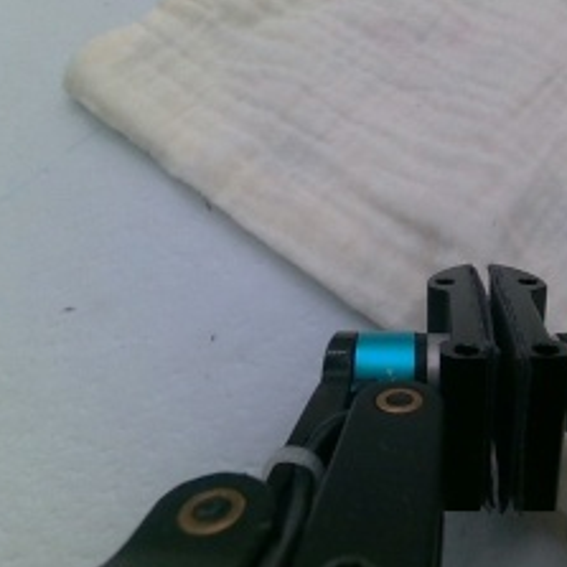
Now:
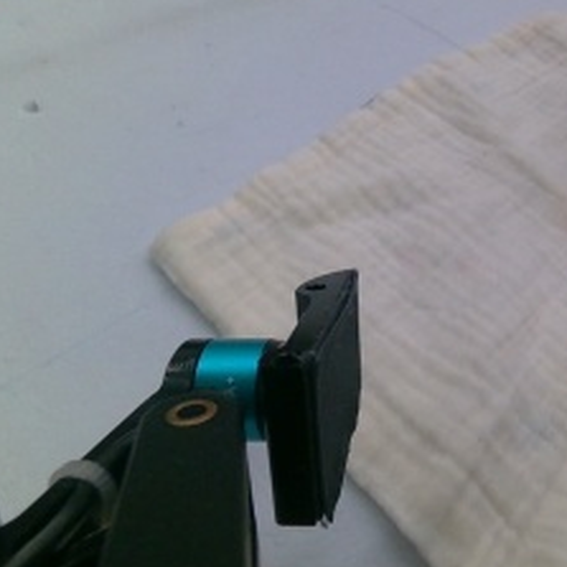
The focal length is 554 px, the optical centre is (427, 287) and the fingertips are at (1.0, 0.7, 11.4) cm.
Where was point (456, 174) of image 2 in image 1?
out of view
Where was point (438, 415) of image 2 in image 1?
[437, 202]
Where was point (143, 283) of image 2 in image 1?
[58, 119]
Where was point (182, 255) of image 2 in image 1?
[98, 79]
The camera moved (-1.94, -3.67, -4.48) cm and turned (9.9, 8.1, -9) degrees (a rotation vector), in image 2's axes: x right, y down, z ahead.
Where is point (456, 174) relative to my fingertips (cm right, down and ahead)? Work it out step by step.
Match in image 1: out of view, so can't triangulate
Estimated depth ≈ 24.6 cm
Right of the camera = (x − centre x) × depth / focal length = (456 − 427) × 24.6 / 554 = 1.3 cm
Down from the camera = (y − centre y) × depth / focal length = (174 − 287) × 24.6 / 554 = -5.0 cm
Offset = (right, down, depth) − fingertips = (1.3, -5.0, 24.6) − (1.0, 0.7, 11.4) = (0.3, -5.7, 13.2) cm
Would the fingertips close on that exact spot? no
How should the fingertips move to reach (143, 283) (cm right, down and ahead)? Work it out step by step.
Match in image 1: (58, 119)
Lens distortion: small
Without the rotation = (58, 119) rotated by (-9.9, -8.1, 9) degrees = (-19, 142)
Shift in x = -19 − 143 = -162 px
Pixels from centre = -19 − 427 = -446 px
Depth = (focal length × move right − pixels from centre × move ahead) / shift = (554 × (-1.94) − (-446) × (-4.48)) / (-162) = (-1074.76 − 1998.08) / (-162) = -3072.84 / (-162) = 19.0 cm
Right of the camera = (x − centre x) × depth / focal length = (143 − 427) × 19.0 / 554 = -9.7 cm
Down from the camera = (y − centre y) × depth / focal length = (283 − 287) × 19.0 / 554 = -0.1 cm
Offset = (right, down, depth) − fingertips = (-9.7, -0.1, 19.0) − (1.0, 0.7, 11.4) = (-10.7, -0.8, 7.6) cm
Would the fingertips close on that exact spot? no
